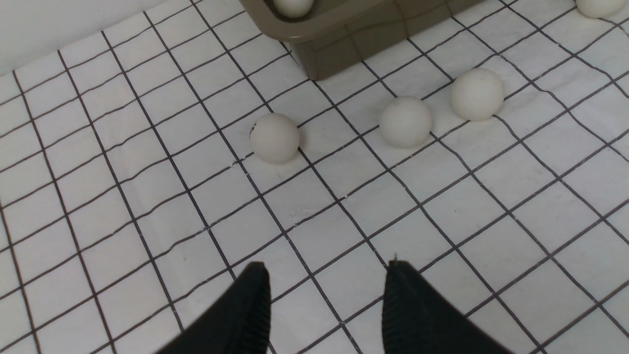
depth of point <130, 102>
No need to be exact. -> 41 centimeters
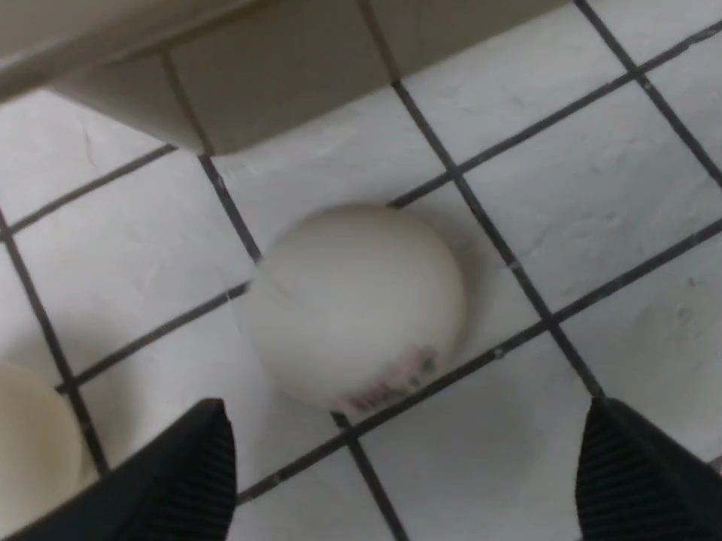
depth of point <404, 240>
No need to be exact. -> 14 centimeters
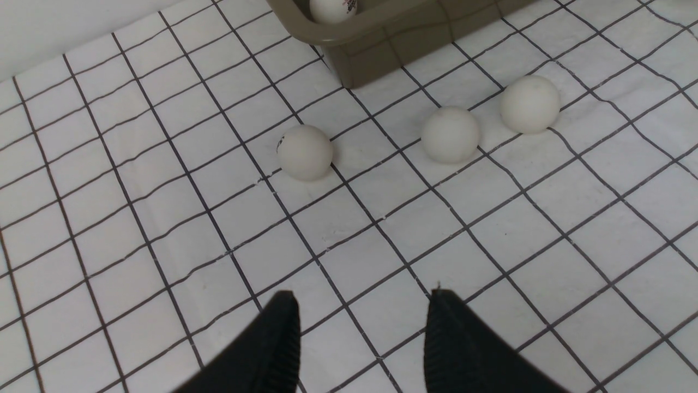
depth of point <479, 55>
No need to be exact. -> 40 centimeters
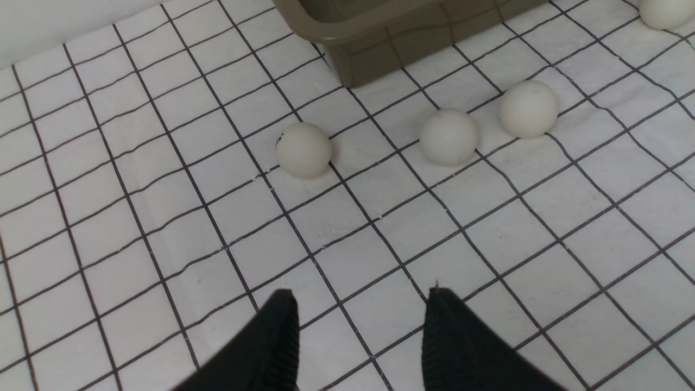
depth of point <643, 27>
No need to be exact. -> 40 centimeters
